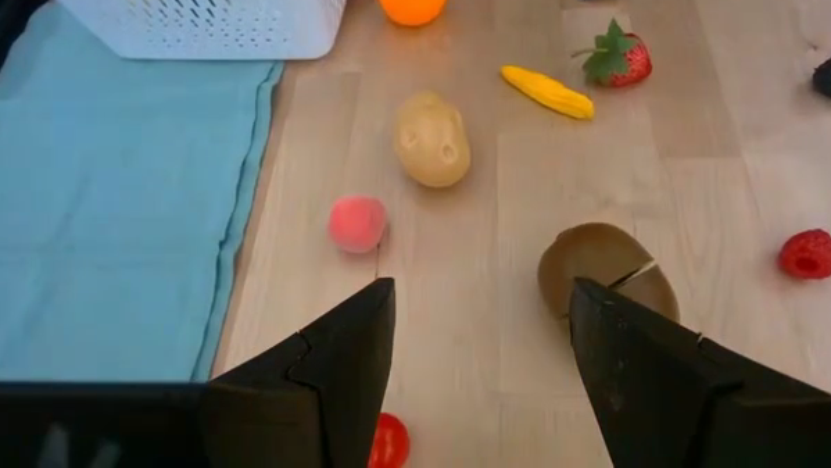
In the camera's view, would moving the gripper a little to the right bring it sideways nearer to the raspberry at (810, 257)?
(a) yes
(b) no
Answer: (a) yes
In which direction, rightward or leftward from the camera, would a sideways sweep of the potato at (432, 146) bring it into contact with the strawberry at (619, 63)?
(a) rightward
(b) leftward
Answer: (a) rightward
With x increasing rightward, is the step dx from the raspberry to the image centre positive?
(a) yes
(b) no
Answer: (b) no
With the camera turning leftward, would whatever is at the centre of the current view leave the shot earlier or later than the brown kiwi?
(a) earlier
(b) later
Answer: (b) later
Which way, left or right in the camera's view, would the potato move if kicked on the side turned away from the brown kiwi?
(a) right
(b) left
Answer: (a) right
